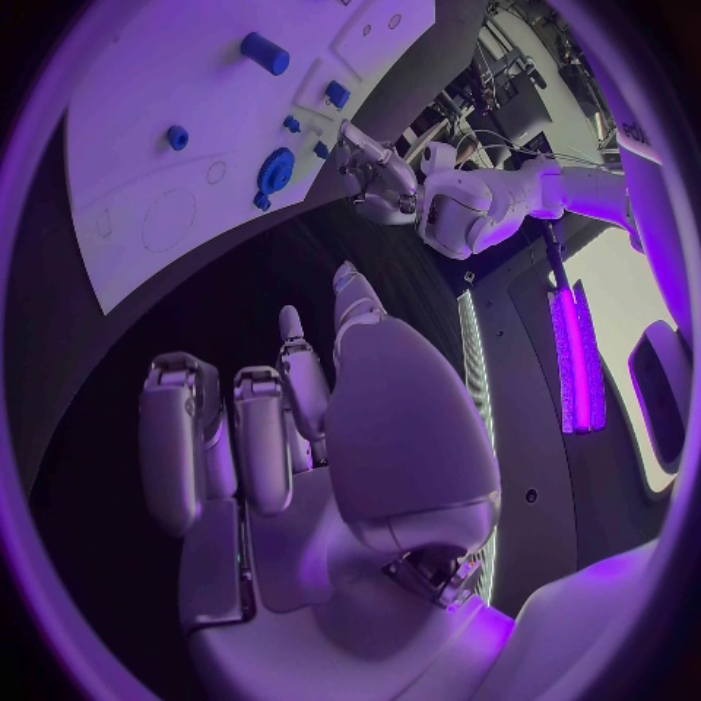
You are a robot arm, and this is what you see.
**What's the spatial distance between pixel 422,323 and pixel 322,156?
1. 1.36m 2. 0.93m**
1.

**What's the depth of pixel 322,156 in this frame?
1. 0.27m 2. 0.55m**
1.

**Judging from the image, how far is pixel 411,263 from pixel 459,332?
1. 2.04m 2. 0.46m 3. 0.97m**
3.

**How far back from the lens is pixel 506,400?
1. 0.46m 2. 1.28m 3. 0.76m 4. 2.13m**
2.

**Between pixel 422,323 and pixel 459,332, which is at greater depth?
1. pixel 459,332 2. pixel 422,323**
1.

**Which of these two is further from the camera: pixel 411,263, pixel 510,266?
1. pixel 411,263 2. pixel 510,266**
2.

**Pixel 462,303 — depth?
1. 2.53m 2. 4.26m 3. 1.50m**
1.

